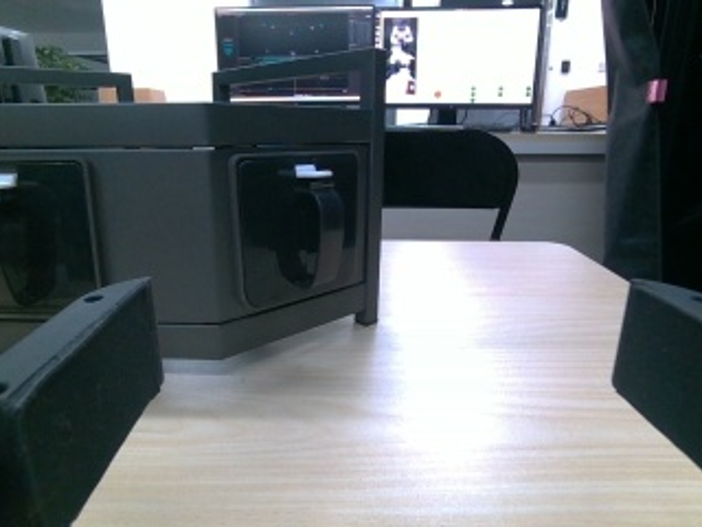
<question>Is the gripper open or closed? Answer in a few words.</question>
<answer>It is open.</answer>
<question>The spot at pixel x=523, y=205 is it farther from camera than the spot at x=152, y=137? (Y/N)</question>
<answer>Y.</answer>
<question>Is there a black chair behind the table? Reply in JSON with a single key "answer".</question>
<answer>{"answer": "yes"}</answer>
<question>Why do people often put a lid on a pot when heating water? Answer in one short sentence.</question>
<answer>A lid traps heat, so the water boils faster.</answer>
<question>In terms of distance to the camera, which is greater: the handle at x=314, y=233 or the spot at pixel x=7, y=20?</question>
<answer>The spot at pixel x=7, y=20.</answer>
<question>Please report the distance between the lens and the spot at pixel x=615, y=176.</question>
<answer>About 1303mm.</answer>
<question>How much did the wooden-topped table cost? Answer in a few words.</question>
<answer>Can't tell from the photo.</answer>
